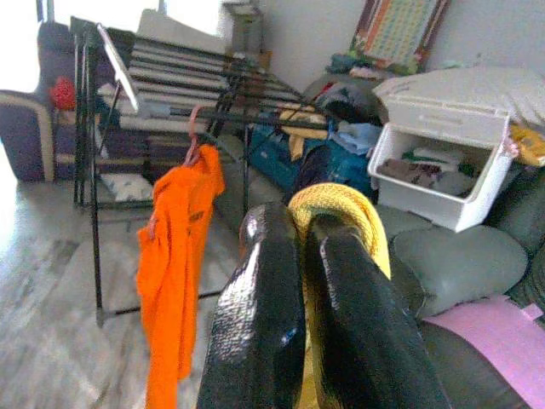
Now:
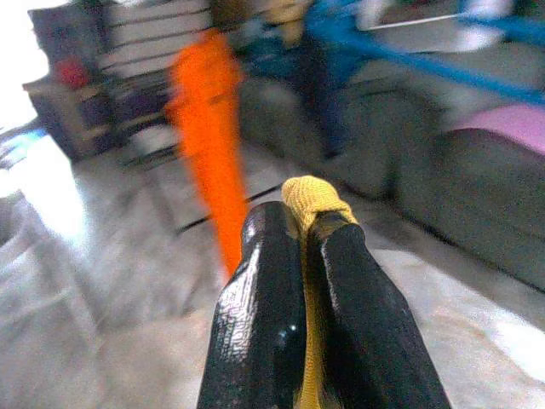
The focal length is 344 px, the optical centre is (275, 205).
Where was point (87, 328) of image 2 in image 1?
out of view
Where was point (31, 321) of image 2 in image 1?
out of view
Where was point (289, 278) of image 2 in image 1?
on the gripper
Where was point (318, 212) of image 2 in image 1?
moved
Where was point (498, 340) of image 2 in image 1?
out of view
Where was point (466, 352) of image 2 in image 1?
out of view
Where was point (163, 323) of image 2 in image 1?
out of view
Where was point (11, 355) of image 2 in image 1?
out of view
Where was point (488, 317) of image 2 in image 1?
out of view
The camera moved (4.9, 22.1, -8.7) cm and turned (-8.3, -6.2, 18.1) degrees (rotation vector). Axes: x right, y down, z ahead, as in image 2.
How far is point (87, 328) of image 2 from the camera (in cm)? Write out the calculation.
In image 1: out of view, so can't triangulate
Depth ≈ 94.8 cm
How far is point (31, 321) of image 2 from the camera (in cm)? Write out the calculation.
In image 1: out of view, so can't triangulate
Depth ≈ 96.4 cm
